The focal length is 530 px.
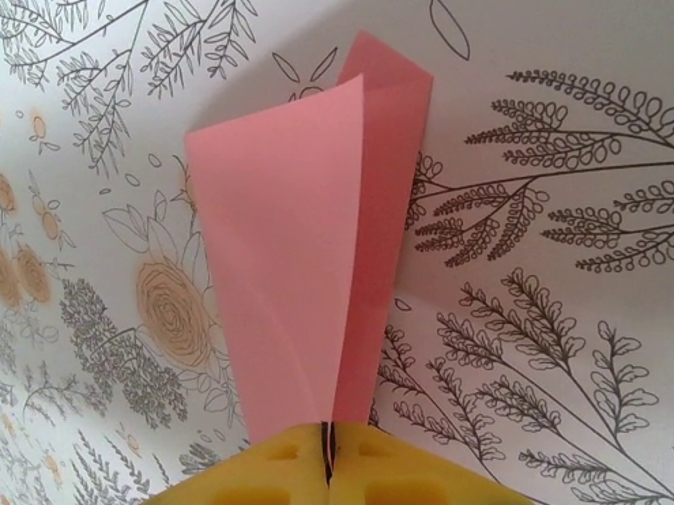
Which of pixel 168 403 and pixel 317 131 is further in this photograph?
pixel 168 403

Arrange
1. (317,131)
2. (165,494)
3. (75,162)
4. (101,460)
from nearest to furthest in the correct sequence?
(165,494)
(317,131)
(75,162)
(101,460)

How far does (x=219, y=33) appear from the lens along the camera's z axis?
128 mm

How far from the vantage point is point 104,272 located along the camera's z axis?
0.202 m

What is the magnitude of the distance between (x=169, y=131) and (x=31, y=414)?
0.249m

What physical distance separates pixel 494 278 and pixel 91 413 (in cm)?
22.4

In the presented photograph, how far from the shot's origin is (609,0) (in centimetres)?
8.0

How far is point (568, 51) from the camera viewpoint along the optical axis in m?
0.086

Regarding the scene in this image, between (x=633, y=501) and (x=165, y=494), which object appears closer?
(x=165, y=494)

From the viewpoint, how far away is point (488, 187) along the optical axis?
10.1 centimetres

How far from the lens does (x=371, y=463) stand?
0.075 metres

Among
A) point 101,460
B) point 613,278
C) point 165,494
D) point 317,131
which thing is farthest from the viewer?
point 101,460

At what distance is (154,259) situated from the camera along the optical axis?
17.8 cm

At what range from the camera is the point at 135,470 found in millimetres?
246

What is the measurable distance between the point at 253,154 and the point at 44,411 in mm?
249

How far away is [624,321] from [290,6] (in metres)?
0.091

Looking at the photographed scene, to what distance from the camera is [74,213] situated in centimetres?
20.1

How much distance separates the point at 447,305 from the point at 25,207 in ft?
0.641

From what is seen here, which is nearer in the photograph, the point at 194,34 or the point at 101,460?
the point at 194,34

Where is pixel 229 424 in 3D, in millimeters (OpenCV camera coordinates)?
(-37, 59, 183)

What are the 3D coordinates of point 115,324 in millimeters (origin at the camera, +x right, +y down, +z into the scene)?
(-89, 29, 210)

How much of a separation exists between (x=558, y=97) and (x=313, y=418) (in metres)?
0.106

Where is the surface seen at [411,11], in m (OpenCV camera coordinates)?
(0.014, -0.045, 0.099)
